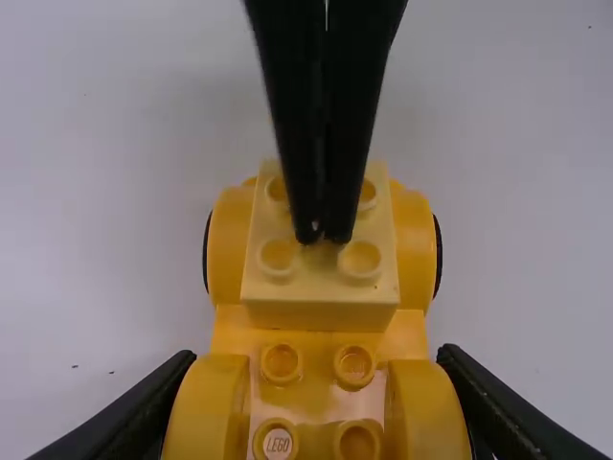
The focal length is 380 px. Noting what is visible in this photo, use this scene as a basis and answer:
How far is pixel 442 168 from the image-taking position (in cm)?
14.4

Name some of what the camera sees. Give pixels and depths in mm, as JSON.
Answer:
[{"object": "pale yellow block", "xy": [321, 315], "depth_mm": 79}]

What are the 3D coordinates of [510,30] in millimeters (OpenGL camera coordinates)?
(102, 106, -193)

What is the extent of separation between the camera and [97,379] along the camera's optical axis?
0.339ft

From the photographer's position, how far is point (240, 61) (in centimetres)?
17.8

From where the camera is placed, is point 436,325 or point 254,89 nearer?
point 436,325

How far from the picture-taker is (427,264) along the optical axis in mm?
89

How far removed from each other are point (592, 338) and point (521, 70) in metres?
0.128

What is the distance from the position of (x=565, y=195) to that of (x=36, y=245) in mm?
188

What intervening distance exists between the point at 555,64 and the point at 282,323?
18.5 cm

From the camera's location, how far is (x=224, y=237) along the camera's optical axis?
90 millimetres

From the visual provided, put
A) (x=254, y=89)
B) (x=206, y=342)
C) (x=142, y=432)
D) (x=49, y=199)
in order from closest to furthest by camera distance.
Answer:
1. (x=142, y=432)
2. (x=206, y=342)
3. (x=49, y=199)
4. (x=254, y=89)

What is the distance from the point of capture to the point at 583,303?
0.379 feet

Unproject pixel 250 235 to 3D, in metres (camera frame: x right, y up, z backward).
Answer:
(-0.014, 0.000, -0.079)

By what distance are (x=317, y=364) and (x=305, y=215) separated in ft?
0.123

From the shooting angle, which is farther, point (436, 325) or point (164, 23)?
point (164, 23)

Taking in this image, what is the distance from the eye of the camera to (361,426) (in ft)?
0.243

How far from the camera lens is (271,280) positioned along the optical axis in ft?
0.246
